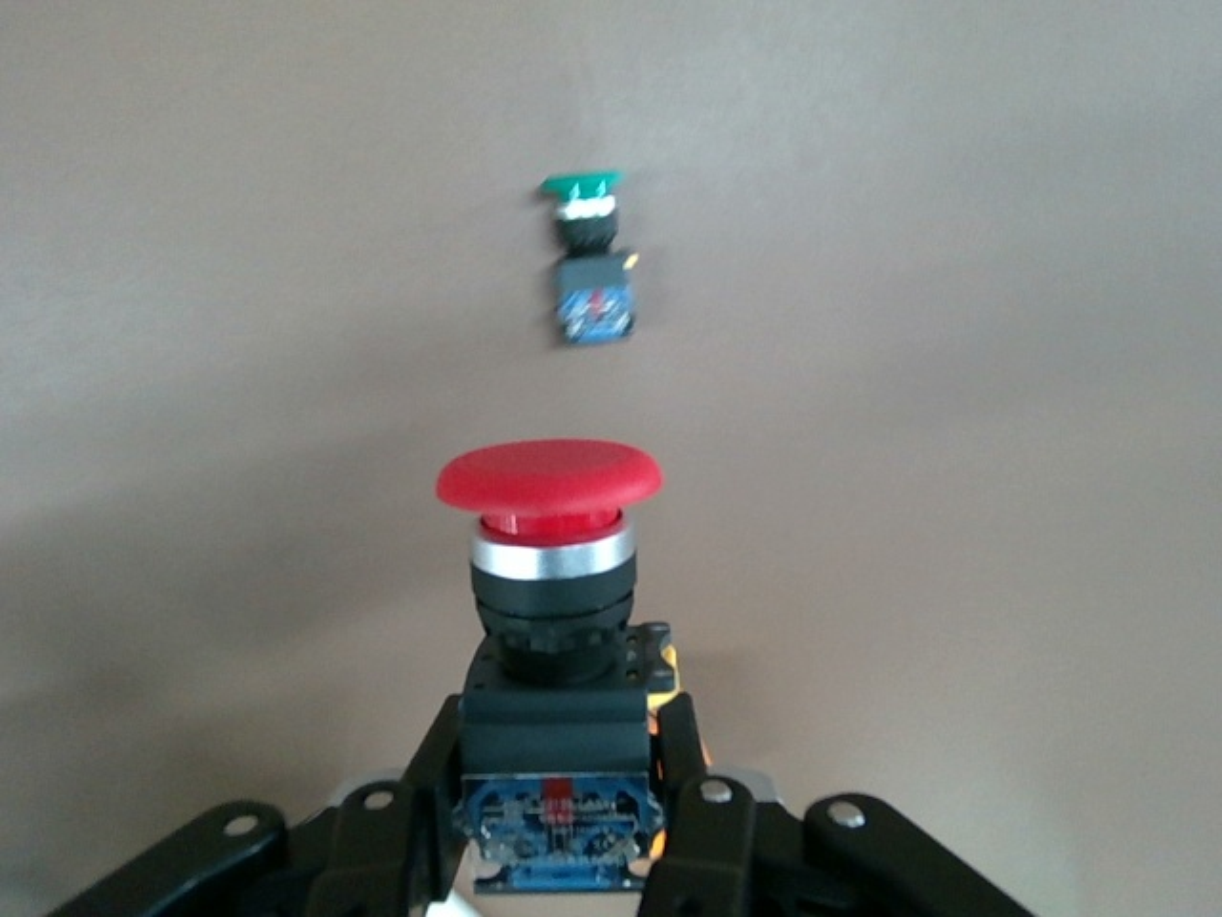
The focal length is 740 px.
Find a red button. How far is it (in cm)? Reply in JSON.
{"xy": [558, 491], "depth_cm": 12.7}
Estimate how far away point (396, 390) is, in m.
0.387
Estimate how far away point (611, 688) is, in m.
0.132
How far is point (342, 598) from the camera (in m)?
0.417
